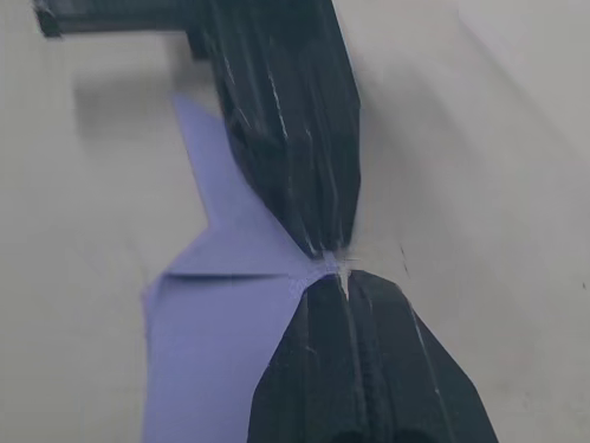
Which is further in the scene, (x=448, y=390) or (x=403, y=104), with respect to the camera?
(x=403, y=104)

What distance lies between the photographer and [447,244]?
0.439ft

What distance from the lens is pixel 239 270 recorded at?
11.2cm

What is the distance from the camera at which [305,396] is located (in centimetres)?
6.2

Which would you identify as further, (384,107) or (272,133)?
(384,107)

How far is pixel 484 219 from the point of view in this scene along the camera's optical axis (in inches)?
5.62

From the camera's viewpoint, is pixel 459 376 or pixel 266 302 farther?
pixel 266 302

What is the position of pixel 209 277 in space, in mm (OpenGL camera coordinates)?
(-20, -13, -111)

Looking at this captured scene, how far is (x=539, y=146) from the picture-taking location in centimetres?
16.9

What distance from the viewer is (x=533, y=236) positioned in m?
0.14

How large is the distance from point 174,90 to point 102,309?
0.08m

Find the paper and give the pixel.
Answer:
[207,338]

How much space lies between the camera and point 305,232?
0.385ft

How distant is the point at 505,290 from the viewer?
0.13 metres

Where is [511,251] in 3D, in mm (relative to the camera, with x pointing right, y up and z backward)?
(65, -9, -137)

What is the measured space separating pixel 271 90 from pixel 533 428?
0.11 metres

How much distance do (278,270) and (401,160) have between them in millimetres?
62
